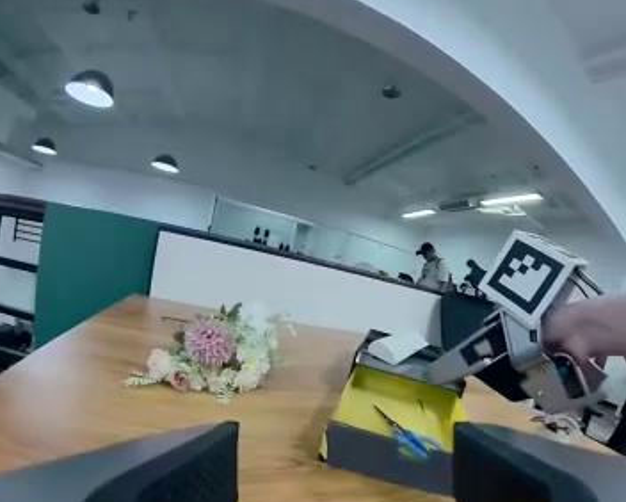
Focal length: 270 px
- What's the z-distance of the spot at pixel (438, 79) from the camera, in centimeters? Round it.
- around 131 centimeters
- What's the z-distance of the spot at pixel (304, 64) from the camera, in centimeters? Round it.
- around 296 centimeters
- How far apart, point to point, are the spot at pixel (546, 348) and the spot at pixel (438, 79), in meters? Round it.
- around 1.62 meters
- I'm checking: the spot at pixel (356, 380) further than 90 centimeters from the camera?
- no
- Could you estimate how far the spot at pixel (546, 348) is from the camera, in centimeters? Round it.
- around 17 centimeters
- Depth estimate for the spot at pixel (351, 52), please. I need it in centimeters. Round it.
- around 260 centimeters
